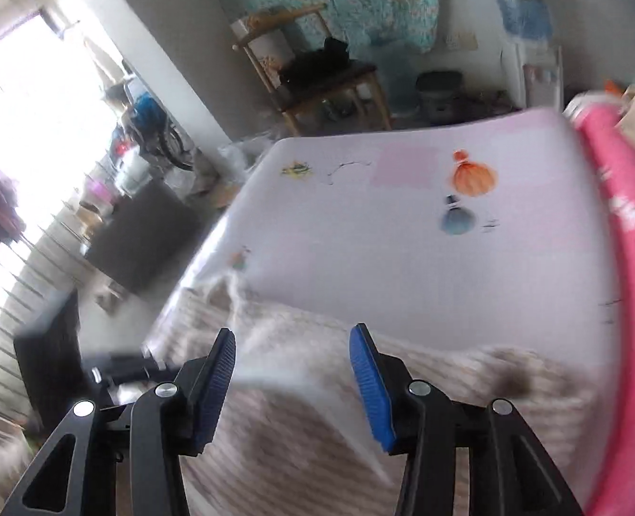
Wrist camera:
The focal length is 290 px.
- How far is the point at (x=298, y=233) from where the picture was taken?
- Estimated at 40.3 cm.
- Quick one: depth of the point at (x=210, y=458)?
- Its depth is about 20.4 cm.
- depth check: the point at (x=307, y=289) vs the point at (x=169, y=255), which is farther
- Farther: the point at (x=169, y=255)
- Could you figure out which of the point at (x=387, y=191) and the point at (x=284, y=29) is farther away?
- Looks like the point at (x=284, y=29).
- Please tell me the depth of the point at (x=99, y=366) as seen from the camera.
- Roughly 19.0 cm.
